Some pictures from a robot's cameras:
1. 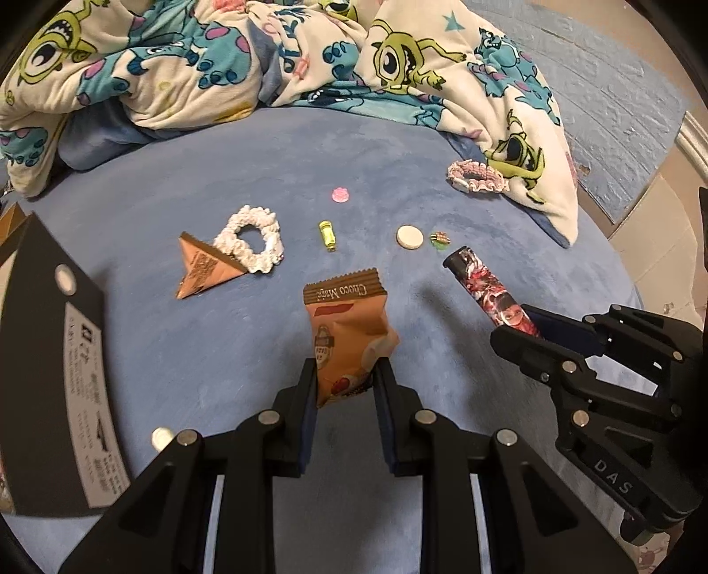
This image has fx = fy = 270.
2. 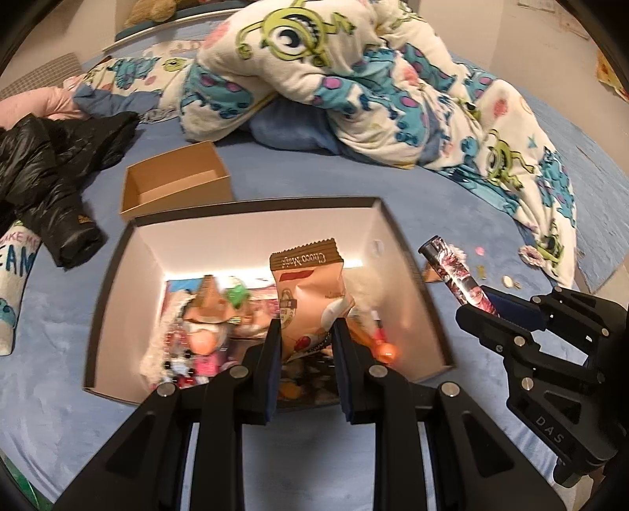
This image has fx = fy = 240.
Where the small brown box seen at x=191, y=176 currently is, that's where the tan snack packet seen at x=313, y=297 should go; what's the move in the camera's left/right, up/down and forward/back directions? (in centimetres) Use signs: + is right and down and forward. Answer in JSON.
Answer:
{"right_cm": -27, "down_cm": -21, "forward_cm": 37}
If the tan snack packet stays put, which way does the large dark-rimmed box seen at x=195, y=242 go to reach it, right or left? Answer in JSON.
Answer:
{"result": "right"}
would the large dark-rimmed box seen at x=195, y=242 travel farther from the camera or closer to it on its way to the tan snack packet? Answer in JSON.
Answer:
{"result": "closer"}
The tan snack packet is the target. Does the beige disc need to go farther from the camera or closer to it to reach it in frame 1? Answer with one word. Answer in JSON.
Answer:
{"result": "closer"}
